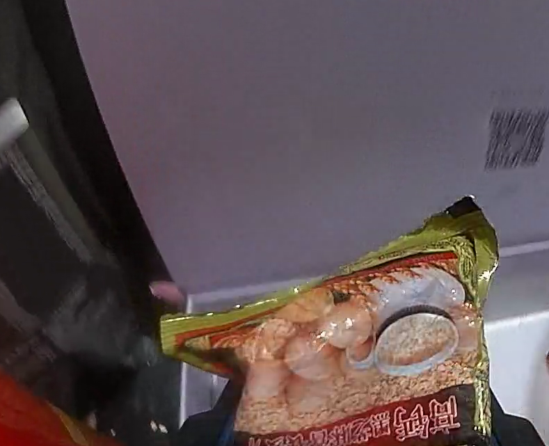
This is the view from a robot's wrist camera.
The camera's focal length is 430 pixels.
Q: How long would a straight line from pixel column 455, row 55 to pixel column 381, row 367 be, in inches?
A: Straight line: 3.4 in.
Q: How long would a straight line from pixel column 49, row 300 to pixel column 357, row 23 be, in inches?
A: Straight line: 5.5 in.
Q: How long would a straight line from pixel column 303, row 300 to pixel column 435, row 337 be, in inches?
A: Straight line: 1.1 in.
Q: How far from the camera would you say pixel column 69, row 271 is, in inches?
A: Roughly 5.9 in from the viewpoint.
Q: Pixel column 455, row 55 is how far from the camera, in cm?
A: Depth: 10.7 cm.
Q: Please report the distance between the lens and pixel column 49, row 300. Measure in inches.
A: It's roughly 5.7 in from the lens.
